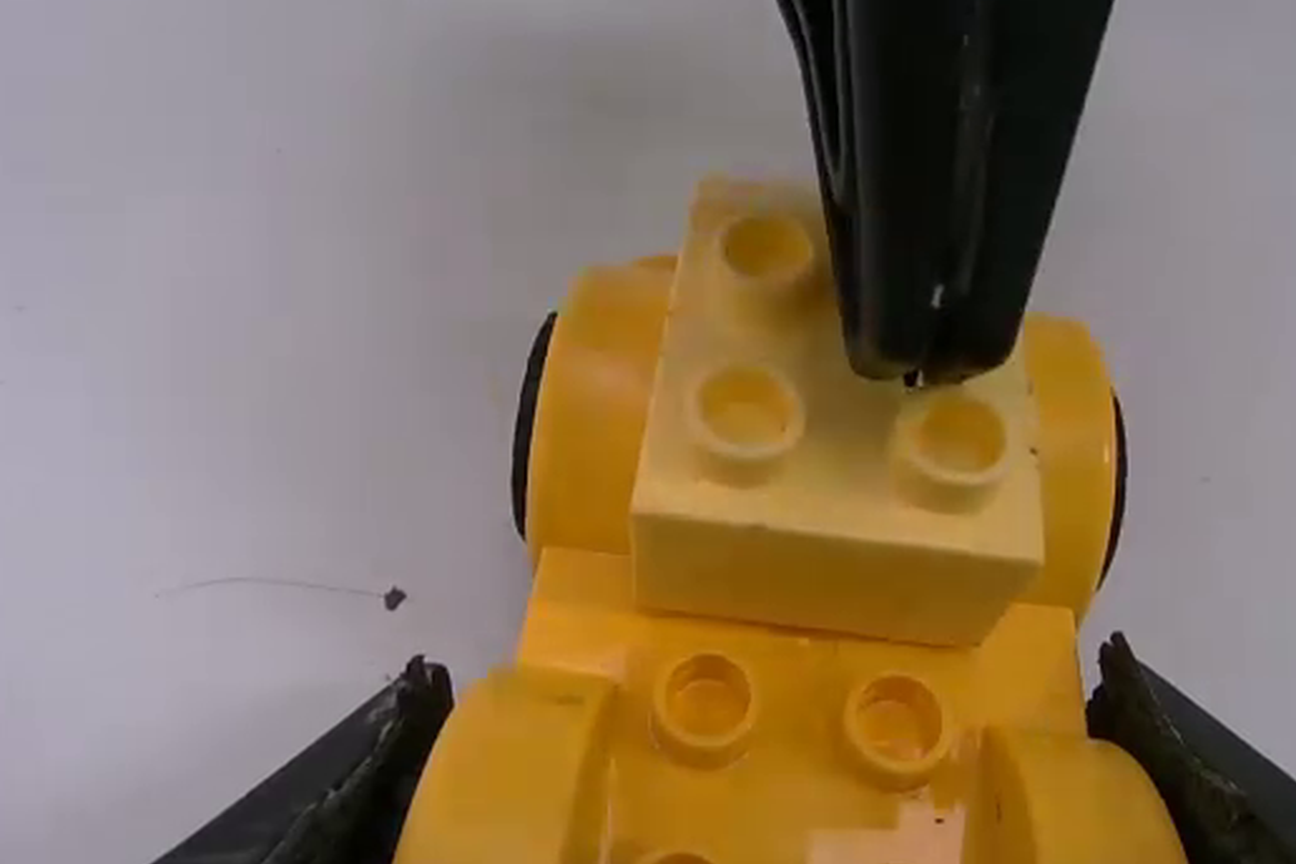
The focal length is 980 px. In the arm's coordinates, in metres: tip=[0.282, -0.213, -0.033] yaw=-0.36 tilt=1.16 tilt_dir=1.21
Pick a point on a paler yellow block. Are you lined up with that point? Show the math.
Paler yellow block: at (835, 573)
Where the gripper would land if lowered straight down: (755, 722)
Offset right in the image: about 0.007 m
Offset up in the image: about 0.005 m
Image right, in the arm's axes = (cos(yaw), sin(yaw)) = (cos(-0.36), sin(-0.36)) = (0.936, -0.352)
Image up, in the arm's axes = (-sin(yaw), cos(yaw)) = (0.352, 0.936)
Move = offset right * image right + offset up * image up = 0.007 * (0.936, -0.352) + 0.005 * (0.352, 0.936) = (0.008, 0.002) m
Goal = tip + move = (0.282, -0.213) + (0.008, 0.002) = (0.290, -0.211) m
Length of the move = sqrt(0.008^2 + 0.002^2) = 0.008 m
Lined up (within 0.02 m)? 0.008 < 0.02, so yes
